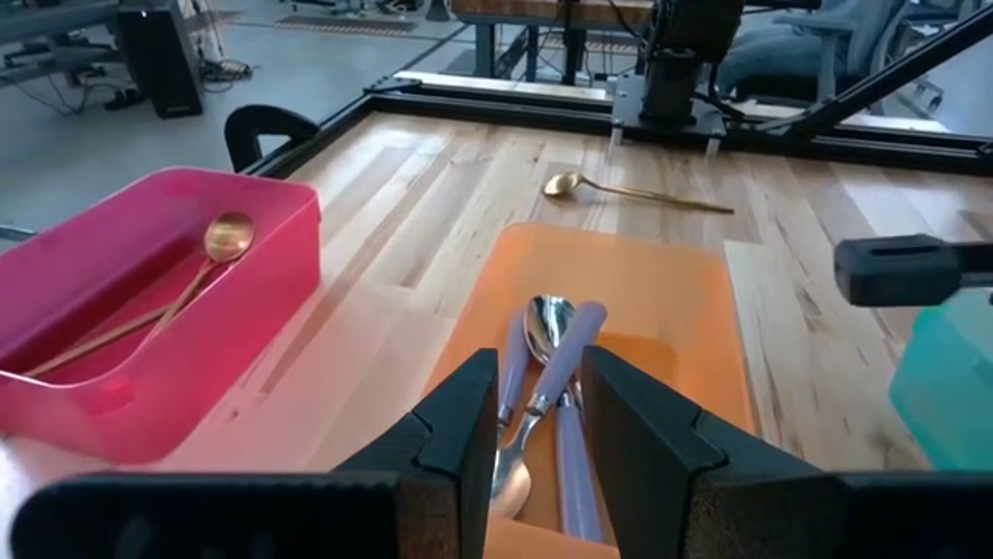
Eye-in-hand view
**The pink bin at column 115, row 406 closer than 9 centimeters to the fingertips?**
no

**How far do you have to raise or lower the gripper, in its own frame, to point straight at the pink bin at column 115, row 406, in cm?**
down by 6.5

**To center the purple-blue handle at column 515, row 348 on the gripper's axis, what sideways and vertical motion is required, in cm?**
left by 0.1 and down by 7.9

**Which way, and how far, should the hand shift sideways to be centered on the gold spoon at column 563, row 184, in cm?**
right by 5.0

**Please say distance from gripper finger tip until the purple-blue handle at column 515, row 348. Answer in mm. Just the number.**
182

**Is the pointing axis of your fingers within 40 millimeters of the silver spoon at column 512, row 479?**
no

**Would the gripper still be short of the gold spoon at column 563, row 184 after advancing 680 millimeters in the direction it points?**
no

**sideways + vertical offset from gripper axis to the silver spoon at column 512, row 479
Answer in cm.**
left by 0.5 and down by 10.1

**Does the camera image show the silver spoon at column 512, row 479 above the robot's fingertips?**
no

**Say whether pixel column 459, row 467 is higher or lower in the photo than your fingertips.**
lower

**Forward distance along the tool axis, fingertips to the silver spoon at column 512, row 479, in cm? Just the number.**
8.2

